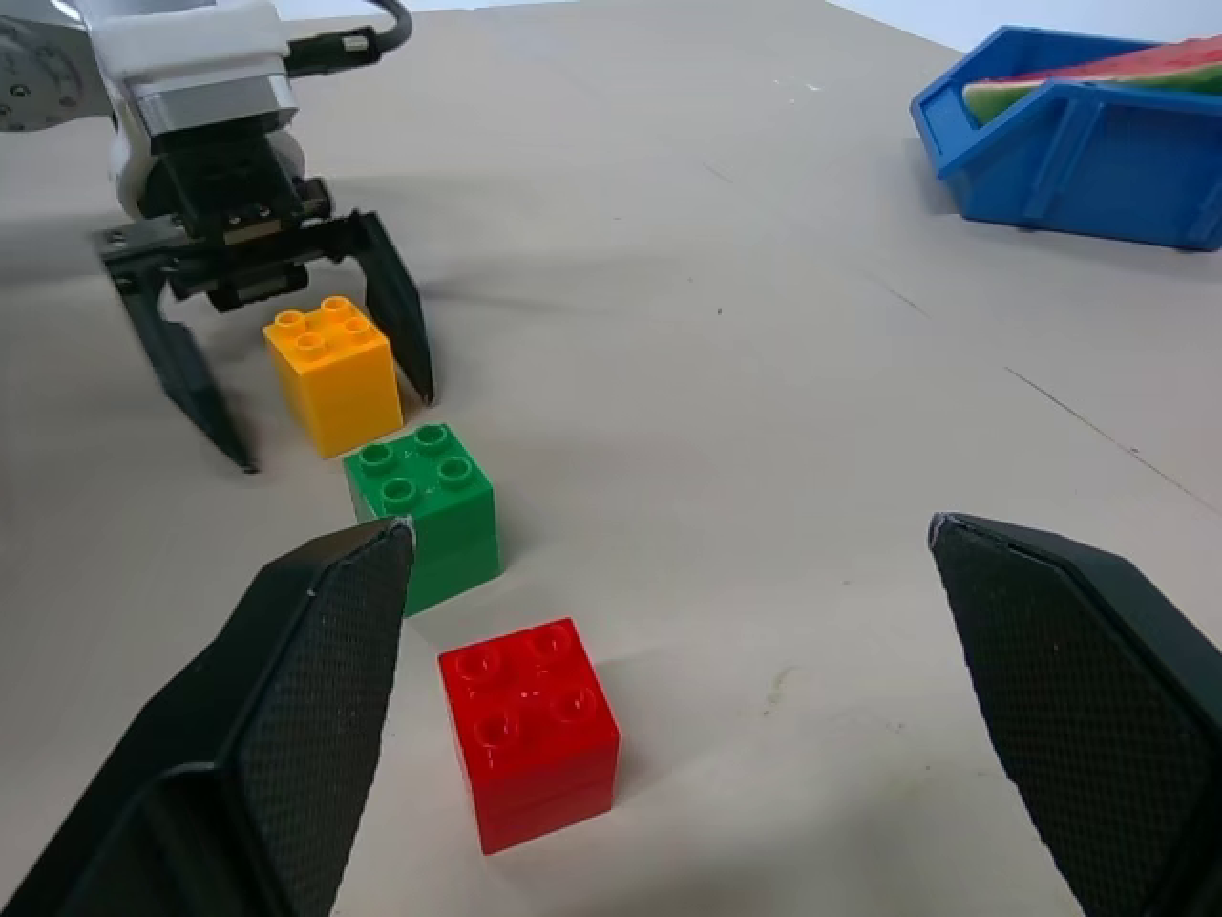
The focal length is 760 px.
(1) If the image were flipped top-to-bottom, would the yellow-orange cube at (x=333, y=371) lie to the right or left of the red cube at (x=529, y=730)?
Solution: Left.
(2) If the two objects were slid sideways until they lined up along the camera's line of sight, which would block the other from view, the yellow-orange cube at (x=333, y=371) or the red cube at (x=529, y=730)?
Solution: The red cube.
(3) After the wrist spins the camera half a turn around its viewing axis, where would the yellow-orange cube at (x=333, y=371) be relative to the red cube at (x=529, y=730): left or right?
Solution: Right.
(4) If the photo is rotated 90 degrees clockwise, which ends up farther left: the red cube at (x=529, y=730) or the yellow-orange cube at (x=333, y=371)?
Solution: The red cube.
(5) If a sensor reports each object's distance from the lens in meters, which reading would be lower, the red cube at (x=529, y=730) or the yellow-orange cube at (x=333, y=371)?
Solution: The red cube.
